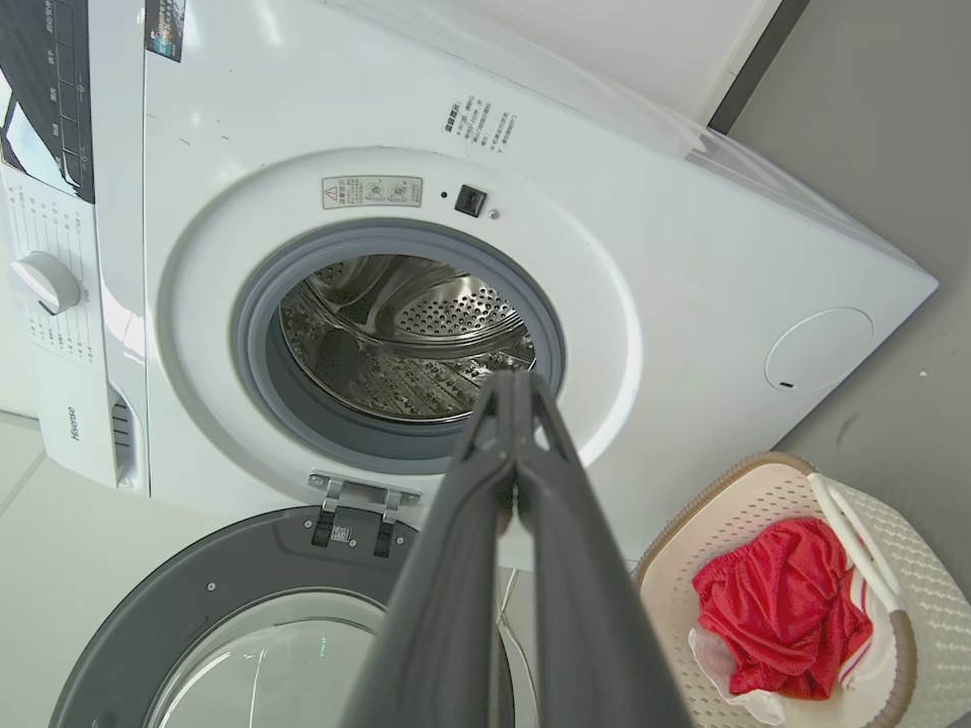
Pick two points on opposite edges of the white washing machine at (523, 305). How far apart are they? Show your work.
True size ~ 88.8 cm
Edge pixels: (30, 363), (912, 261)
Apparent size = sqrt((912 - 30)**2 + (363 - 261)**2) = 888 px
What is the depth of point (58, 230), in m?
0.413
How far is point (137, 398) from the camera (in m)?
0.520
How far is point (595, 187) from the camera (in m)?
0.398
